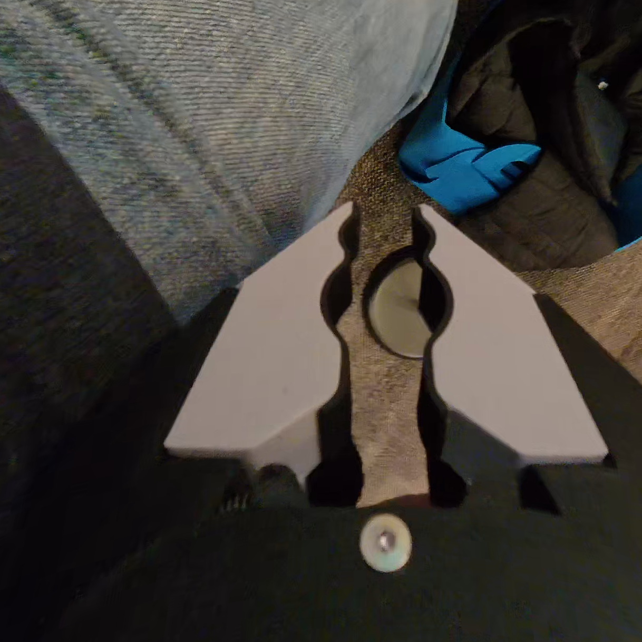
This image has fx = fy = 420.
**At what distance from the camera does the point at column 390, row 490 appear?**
101.8 cm or so.

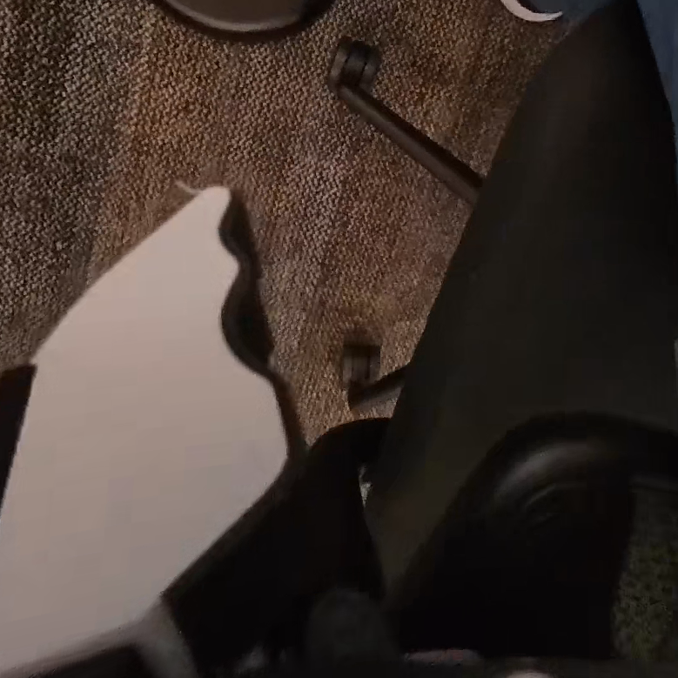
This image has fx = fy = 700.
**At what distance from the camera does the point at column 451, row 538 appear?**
15.0 cm or so.

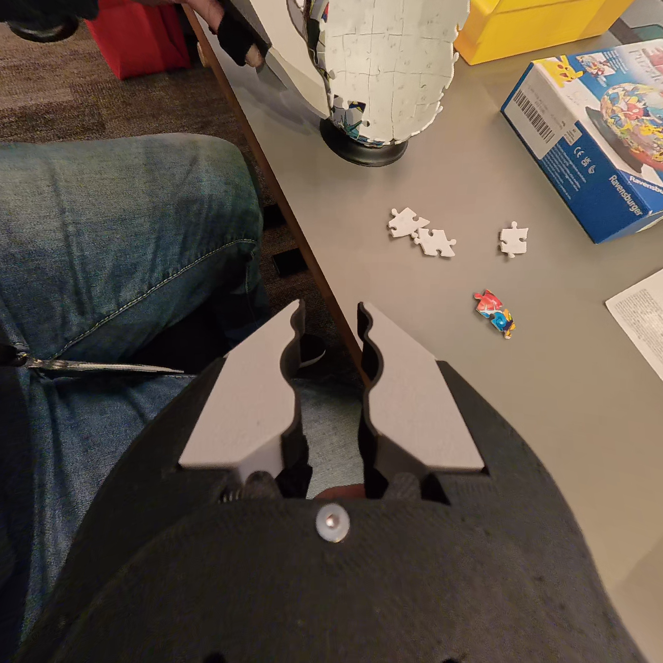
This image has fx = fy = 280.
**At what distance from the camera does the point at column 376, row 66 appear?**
20.9 cm or so.

